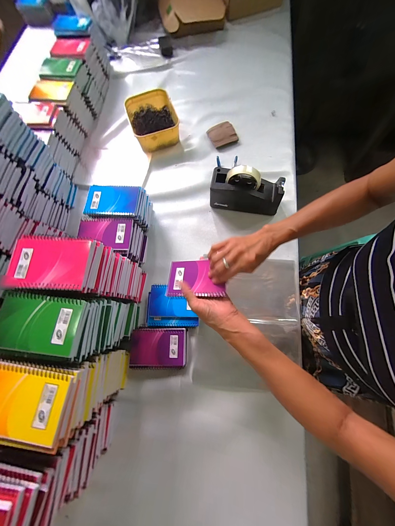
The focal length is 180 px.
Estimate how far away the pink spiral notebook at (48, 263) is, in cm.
30.1
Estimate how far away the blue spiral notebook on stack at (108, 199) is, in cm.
46.7
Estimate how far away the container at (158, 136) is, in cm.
65.5
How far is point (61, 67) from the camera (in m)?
0.620
